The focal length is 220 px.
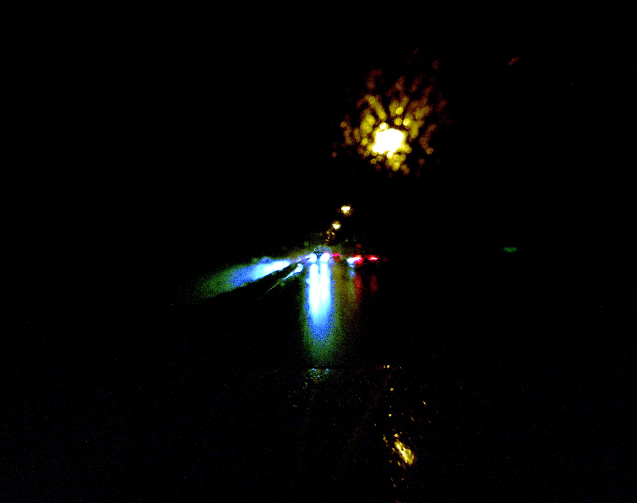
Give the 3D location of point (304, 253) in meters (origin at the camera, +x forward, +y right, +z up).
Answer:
(46.34, -3.16, 0.05)

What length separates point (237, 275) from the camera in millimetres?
9065

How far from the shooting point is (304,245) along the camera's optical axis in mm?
47413

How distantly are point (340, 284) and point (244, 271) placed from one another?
455cm

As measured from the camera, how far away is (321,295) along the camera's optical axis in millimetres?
8510

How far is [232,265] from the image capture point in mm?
8802

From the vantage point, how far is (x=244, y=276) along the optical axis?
9.97m

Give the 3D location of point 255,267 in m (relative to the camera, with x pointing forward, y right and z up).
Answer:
(11.48, -3.29, -0.68)

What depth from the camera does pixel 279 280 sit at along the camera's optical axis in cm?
1230

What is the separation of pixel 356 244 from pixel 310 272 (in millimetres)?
26250

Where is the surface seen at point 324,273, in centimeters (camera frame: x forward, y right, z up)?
(1670, 36, -146)

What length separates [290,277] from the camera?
48.7 feet

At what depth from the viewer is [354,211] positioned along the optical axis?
777 inches

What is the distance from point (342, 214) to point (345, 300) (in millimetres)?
14403

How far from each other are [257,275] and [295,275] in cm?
430

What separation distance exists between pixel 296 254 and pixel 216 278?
24504 mm

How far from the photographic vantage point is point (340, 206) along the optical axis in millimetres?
17407
